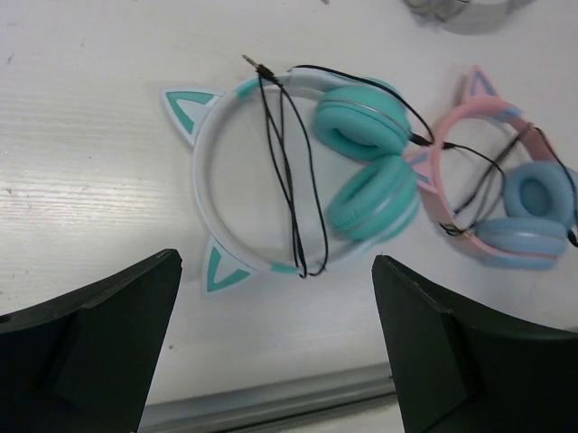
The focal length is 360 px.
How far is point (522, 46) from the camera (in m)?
0.47
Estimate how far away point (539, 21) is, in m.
0.49
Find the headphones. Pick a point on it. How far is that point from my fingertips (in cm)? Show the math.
Where the fingertips would meet: at (274, 259), depth ~ 14.9 cm
Headphones: at (528, 239), depth ~ 37.2 cm
Forward = object depth - fingertip depth = 37.2 - 14.9 = 22.3 cm
Right of the fingertips ~ 26.0 cm
Down from the fingertips ~ 0.4 cm
Distance = sqrt(forward**2 + right**2 + down**2) = sqrt(22.3**2 + 26.0**2 + 0.4**2) = 34.3 cm
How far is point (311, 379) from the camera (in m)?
0.34
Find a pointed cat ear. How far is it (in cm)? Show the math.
Position in the image: (479, 86)
Edge pixels: (474, 67), (479, 96)
Apparent size = sqrt((479 - 474)**2 + (96 - 67)**2) = 29 px
True size ~ 3.4 cm
Distance = focal length * true size / apparent size = 360 * 3.4 / 29 = 42.2 cm
